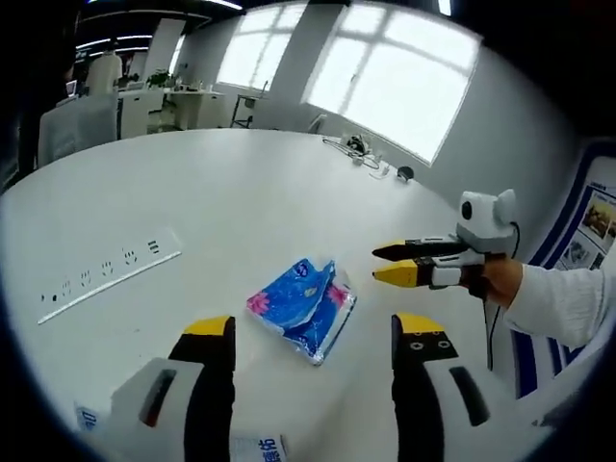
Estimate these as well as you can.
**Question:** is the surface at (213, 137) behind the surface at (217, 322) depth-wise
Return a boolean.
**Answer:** True

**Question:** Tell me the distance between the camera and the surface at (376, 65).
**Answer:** 162.6 cm.

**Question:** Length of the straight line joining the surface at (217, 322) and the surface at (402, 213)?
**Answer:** 70.5 cm.

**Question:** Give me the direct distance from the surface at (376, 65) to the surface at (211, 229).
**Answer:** 240.6 cm.

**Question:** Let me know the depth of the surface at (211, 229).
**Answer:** 29.5 cm.

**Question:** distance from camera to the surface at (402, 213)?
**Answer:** 68.2 cm.

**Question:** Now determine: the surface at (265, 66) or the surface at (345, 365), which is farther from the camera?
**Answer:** The surface at (265, 66).

